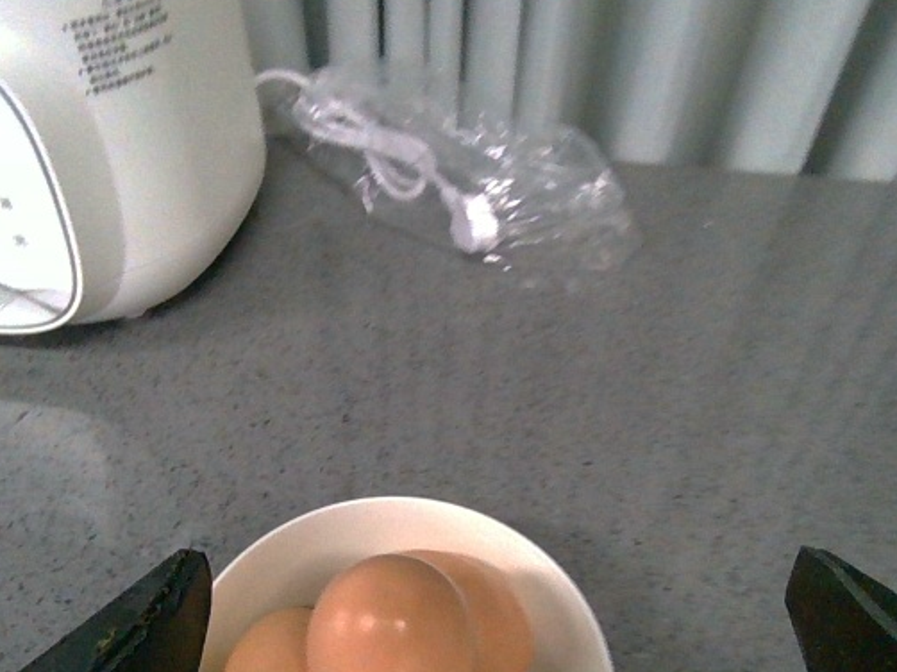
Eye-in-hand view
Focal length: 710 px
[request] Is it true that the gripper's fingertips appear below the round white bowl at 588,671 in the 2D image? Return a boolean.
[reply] False.
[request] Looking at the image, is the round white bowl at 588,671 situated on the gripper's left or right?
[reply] Right, that's it.
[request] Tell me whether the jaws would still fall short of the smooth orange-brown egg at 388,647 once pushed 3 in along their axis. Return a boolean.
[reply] False
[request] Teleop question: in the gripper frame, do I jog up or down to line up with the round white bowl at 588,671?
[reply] In the gripper frame, the vertical direction toward the round white bowl at 588,671 is down.
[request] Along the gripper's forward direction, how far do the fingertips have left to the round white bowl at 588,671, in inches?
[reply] Still 2.2 in.
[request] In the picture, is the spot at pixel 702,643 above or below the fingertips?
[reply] The spot at pixel 702,643 appears below the fingertips in the picture.
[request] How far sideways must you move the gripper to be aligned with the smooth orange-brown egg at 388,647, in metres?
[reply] 0.017 m to the left to line up with the smooth orange-brown egg at 388,647.
